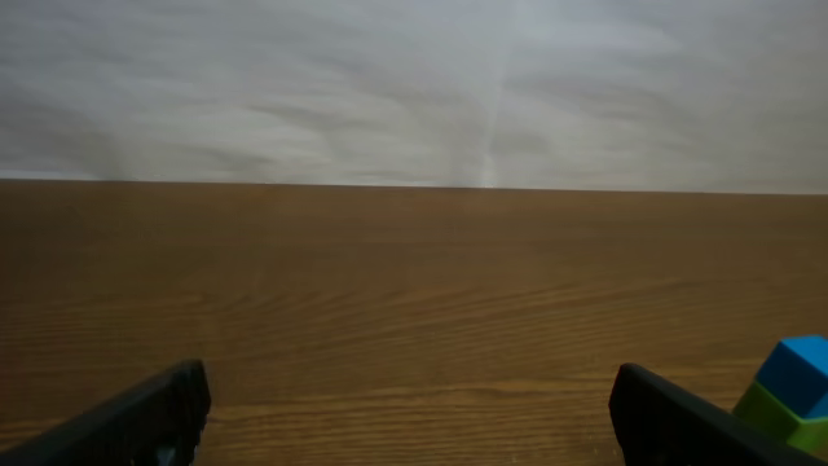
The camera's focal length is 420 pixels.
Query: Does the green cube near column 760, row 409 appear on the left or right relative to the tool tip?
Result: right
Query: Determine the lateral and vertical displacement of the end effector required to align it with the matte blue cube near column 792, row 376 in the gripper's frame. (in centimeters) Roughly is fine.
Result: 19 centimetres to the right; 8 centimetres down
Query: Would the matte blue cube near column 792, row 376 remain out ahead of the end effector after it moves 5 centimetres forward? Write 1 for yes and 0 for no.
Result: 1
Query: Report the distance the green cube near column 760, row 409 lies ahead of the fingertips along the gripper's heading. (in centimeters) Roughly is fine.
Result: 10 centimetres
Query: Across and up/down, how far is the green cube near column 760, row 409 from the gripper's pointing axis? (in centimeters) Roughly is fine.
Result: 19 centimetres to the right; 11 centimetres down
